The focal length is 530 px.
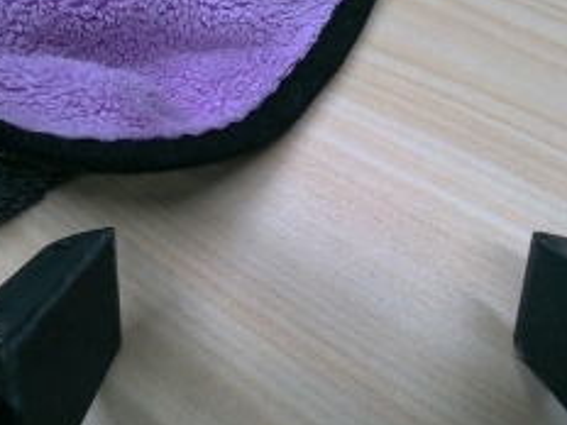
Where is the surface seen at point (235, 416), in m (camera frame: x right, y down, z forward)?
(-0.010, 0.043, 0.112)

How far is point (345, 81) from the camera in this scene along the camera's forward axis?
5.61 inches

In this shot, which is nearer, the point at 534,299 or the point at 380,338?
the point at 534,299

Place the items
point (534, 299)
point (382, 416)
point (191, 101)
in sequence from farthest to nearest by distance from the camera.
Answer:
point (191, 101) > point (382, 416) > point (534, 299)

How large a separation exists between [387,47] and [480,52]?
2.5 centimetres

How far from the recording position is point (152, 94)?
0.441ft

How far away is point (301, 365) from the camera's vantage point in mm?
116

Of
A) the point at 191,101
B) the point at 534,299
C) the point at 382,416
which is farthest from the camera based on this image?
the point at 191,101

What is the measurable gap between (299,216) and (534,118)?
0.208ft

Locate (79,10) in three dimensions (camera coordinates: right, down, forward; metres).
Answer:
(-0.054, -0.053, 0.139)

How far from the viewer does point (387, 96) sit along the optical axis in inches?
5.47

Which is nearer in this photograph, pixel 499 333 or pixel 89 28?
pixel 499 333

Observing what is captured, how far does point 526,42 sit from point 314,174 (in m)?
0.070

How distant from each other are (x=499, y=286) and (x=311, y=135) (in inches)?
2.27

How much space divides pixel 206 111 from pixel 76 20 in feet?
0.142

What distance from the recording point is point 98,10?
140mm

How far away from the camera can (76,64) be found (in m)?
0.135

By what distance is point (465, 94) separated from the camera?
0.138 meters

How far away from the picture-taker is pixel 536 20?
150mm

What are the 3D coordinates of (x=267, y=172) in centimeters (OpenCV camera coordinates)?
(-0.4, -1.0, 13.5)

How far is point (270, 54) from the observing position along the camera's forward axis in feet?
0.472

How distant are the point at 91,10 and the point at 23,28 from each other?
18 mm
